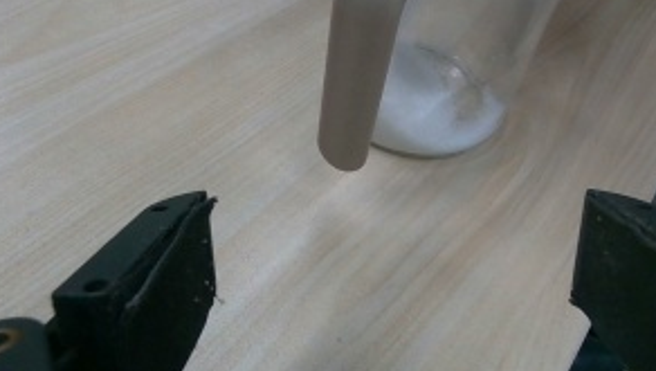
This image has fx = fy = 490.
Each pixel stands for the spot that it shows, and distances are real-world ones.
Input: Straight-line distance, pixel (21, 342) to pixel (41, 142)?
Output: about 14.0 centimeters
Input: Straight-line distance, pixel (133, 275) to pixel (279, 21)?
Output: about 19.0 centimeters
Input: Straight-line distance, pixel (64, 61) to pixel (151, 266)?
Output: about 17.0 centimeters
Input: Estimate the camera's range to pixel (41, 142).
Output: about 18.3 centimeters
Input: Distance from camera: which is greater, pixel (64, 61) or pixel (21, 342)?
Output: pixel (64, 61)
